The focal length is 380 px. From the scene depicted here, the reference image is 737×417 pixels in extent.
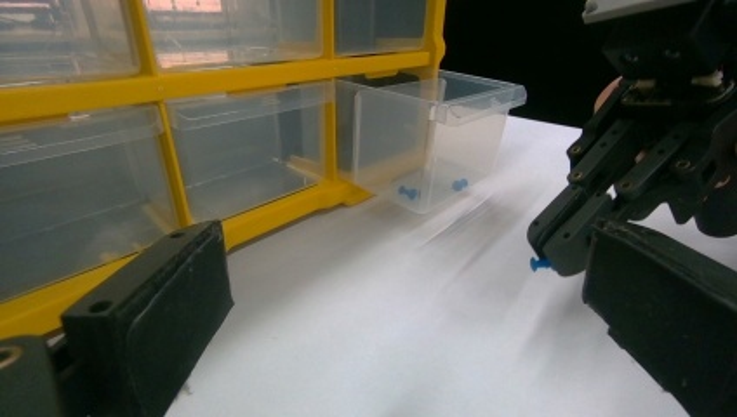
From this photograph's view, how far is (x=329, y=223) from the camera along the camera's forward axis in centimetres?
30.3

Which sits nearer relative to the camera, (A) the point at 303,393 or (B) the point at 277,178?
(A) the point at 303,393

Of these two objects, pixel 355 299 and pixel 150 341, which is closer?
pixel 150 341

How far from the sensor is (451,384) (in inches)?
6.88

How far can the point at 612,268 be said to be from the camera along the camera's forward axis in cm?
7.3

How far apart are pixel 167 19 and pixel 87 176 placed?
0.089m

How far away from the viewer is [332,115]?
0.286 m

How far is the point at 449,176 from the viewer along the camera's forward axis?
0.273m

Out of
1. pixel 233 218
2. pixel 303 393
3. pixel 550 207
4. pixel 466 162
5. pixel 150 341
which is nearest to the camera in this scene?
pixel 150 341

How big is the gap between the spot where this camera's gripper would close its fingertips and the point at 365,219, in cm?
19.5

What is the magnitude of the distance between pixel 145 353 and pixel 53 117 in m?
0.156

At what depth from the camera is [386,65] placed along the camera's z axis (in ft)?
1.003

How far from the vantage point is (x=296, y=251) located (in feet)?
0.880

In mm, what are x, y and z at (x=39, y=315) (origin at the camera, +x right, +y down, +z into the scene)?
(-157, 51, 179)

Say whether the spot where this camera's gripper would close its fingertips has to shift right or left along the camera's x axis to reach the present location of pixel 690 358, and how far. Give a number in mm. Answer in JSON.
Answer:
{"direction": "right", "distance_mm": 41}

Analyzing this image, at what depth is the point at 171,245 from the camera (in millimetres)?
80

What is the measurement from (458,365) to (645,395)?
84 mm

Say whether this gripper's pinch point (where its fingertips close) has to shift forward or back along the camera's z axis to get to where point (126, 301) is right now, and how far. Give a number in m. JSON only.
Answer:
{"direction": "back", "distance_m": 0.052}

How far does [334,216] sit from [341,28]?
14.3 centimetres

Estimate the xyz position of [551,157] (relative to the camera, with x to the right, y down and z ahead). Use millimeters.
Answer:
(218, -61, 447)

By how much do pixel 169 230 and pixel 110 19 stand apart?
0.376ft

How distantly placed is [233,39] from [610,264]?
224mm

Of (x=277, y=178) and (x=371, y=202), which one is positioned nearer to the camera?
(x=277, y=178)

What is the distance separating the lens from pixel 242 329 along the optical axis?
20.1cm

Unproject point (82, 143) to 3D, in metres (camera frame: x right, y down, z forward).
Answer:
(-0.129, -0.030, 0.169)

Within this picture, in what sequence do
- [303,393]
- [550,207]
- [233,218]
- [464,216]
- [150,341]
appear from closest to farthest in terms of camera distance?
1. [150,341]
2. [303,393]
3. [550,207]
4. [233,218]
5. [464,216]

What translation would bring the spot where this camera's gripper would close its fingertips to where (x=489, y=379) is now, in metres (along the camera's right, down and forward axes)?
(0.047, 0.073, 0.064)
